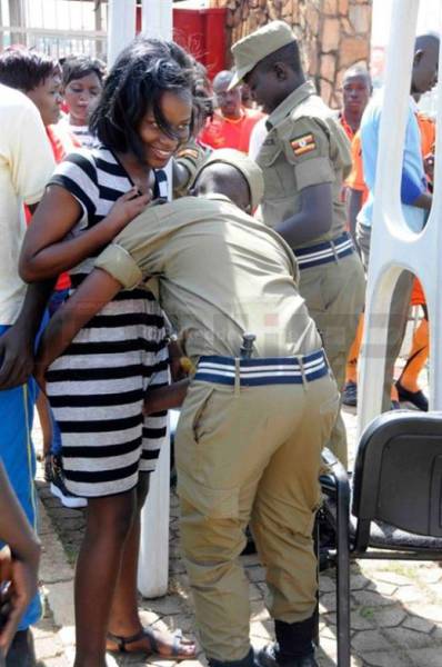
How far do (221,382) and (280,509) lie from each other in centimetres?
44

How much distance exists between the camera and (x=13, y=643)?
8.25ft

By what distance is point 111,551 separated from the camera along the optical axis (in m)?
2.41

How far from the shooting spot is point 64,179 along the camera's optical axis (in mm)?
2217

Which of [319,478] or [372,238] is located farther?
[372,238]

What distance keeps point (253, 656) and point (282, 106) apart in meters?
1.97

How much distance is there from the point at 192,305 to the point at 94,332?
280 mm

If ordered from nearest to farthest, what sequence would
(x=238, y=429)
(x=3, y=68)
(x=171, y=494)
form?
(x=238, y=429) → (x=3, y=68) → (x=171, y=494)

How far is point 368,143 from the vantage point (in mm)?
4641

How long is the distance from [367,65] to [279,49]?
23.3 feet

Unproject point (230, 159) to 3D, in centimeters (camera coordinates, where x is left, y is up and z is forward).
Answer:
(-3, 46, 242)

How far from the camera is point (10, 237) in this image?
7.95ft

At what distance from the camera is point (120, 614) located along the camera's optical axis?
9.02 feet

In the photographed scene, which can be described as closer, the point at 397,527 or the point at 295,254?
the point at 397,527

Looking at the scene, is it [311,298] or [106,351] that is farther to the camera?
[311,298]

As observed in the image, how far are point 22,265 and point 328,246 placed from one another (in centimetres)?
155

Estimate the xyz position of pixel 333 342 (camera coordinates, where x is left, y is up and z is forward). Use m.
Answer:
(-0.45, -0.04, 3.63)

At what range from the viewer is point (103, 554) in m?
2.40

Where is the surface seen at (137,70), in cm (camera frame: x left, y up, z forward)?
(21, 65, 224)

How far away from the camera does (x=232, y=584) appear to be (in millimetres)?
2307

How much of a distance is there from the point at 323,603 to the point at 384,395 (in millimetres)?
1053

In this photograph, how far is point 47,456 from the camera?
4.18 m

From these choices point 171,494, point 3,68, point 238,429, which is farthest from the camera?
point 171,494
